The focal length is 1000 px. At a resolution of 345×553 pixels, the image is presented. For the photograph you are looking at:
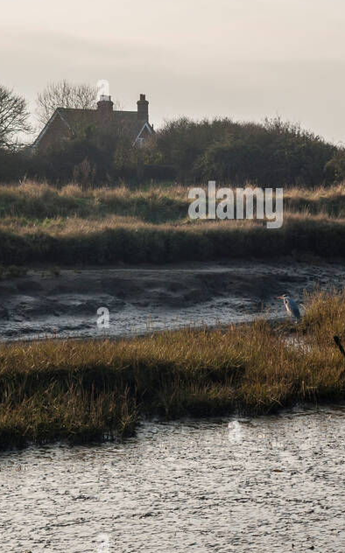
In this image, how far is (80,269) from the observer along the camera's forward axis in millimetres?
23137

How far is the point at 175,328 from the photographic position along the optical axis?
17.7m

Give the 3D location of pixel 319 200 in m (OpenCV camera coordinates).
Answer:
(4.61, -2.38, 31.34)

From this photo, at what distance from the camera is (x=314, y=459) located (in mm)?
9499

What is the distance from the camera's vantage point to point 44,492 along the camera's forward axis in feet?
28.2

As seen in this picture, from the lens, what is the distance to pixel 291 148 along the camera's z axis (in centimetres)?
4203

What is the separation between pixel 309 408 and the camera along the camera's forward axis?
1179 cm

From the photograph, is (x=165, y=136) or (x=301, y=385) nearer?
(x=301, y=385)

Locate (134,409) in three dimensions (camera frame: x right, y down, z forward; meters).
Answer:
(-0.42, 1.48, 11.22)

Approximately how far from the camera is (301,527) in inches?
296

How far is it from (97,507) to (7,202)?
21237 mm

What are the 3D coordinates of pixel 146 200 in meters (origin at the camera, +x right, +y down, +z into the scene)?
(-0.78, -2.31, 30.60)

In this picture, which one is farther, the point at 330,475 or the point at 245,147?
the point at 245,147

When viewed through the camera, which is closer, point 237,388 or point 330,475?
point 330,475

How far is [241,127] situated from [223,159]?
15.1 ft

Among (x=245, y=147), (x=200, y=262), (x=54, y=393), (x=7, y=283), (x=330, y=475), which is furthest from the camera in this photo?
(x=245, y=147)

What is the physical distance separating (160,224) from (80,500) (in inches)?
749

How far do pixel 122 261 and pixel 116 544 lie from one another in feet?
56.8

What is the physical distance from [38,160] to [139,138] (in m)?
14.0

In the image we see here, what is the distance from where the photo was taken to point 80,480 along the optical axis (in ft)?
29.3

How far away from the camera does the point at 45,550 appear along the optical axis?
714 cm

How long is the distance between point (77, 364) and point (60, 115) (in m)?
41.7

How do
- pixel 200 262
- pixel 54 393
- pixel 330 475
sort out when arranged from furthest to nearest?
pixel 200 262
pixel 54 393
pixel 330 475
